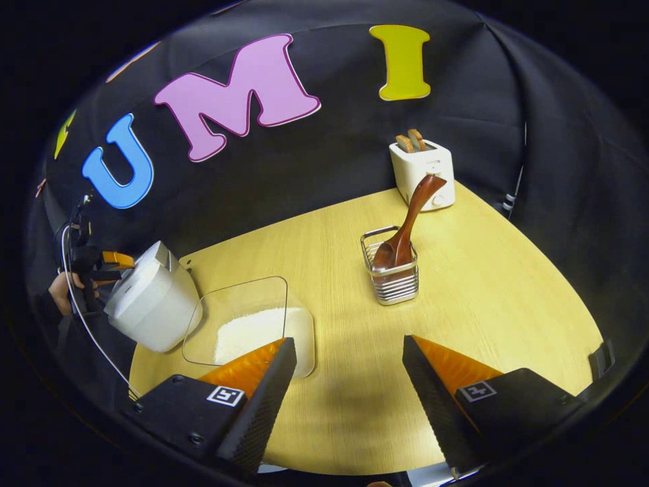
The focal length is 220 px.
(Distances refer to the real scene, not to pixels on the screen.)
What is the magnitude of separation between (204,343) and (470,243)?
0.577 meters

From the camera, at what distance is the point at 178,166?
17.96 inches

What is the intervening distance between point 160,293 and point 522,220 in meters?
1.048

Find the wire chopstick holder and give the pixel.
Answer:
[391,279]

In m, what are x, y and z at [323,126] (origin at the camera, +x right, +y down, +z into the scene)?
(-0.008, -0.332, 0.477)

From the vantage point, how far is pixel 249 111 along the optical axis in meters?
0.395

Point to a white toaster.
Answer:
(422, 172)

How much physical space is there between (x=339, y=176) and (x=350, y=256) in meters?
0.283

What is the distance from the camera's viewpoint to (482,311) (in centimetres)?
26.1

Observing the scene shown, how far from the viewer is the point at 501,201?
58.3 cm

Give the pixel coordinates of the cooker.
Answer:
(153, 301)

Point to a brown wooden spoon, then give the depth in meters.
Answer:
[412, 213], 0.274 meters

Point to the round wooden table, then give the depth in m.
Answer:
(501, 291), 0.269 m

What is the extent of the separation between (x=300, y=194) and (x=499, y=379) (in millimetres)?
647

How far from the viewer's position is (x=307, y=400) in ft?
0.810

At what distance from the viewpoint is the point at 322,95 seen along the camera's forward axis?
40.1cm

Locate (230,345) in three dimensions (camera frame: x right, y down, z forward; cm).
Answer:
(-18.4, 21.9, 34.8)

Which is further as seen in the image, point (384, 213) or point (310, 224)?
point (310, 224)

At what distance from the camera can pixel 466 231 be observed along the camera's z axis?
0.405 metres

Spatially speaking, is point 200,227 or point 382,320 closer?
point 382,320

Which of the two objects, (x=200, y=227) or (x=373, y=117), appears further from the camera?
(x=200, y=227)

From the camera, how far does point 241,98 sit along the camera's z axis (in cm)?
36.1
